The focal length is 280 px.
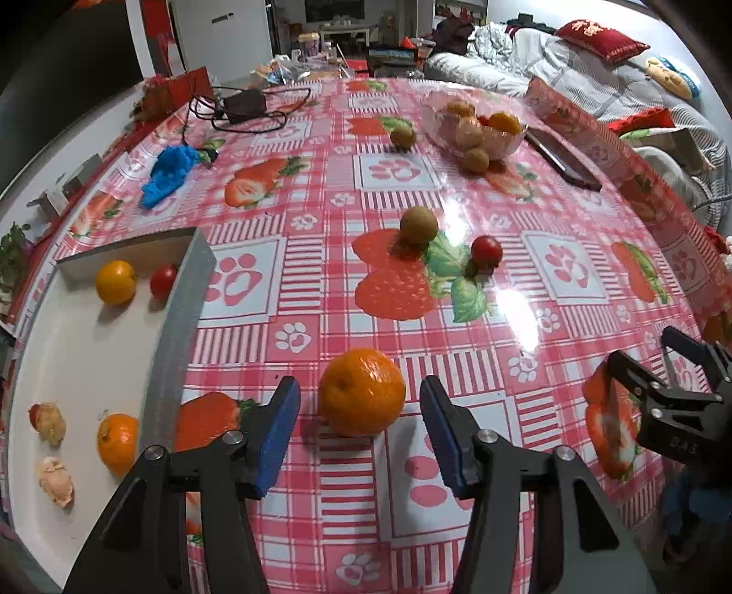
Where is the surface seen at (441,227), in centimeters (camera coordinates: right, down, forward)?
(6.1, -6.2, 19.5)

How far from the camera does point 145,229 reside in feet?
0.714

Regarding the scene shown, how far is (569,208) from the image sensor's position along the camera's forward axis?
0.219 m

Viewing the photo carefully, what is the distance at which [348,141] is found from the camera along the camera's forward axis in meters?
0.273

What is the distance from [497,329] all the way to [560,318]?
53 millimetres

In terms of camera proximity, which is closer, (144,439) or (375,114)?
(144,439)

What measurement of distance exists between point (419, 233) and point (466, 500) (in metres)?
0.156

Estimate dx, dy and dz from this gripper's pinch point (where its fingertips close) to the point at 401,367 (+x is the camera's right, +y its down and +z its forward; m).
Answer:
(0.022, -0.006, 0.011)

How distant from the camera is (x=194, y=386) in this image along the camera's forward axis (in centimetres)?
13.7

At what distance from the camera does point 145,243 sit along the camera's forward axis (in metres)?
0.159

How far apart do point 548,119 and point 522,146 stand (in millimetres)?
238

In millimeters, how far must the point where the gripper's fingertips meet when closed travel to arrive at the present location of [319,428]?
29

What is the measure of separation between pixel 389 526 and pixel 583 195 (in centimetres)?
37.7

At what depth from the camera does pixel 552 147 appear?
0.931 ft

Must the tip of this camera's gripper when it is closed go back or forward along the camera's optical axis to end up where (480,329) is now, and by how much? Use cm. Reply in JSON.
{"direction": "forward", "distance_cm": 2.1}

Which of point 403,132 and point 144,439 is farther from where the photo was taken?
point 403,132

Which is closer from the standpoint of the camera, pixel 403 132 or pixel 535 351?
pixel 535 351

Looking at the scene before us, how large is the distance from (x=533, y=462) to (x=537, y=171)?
0.329m

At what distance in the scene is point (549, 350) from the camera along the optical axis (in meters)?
0.141

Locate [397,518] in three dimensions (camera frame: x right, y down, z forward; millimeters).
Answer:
(17, 95, 102)

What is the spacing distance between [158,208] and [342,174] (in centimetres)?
20.5

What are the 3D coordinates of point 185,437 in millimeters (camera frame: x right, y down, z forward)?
(-95, 69, 121)

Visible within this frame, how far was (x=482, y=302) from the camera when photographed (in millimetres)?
161

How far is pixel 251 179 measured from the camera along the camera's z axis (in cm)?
24.1

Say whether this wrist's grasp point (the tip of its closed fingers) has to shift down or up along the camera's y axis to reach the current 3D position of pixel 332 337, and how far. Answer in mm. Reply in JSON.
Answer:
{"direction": "up", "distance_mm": 21}

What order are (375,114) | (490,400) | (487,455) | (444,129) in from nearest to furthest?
(487,455) < (490,400) < (444,129) < (375,114)

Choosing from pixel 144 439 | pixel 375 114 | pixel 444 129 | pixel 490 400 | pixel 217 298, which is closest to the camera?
pixel 144 439
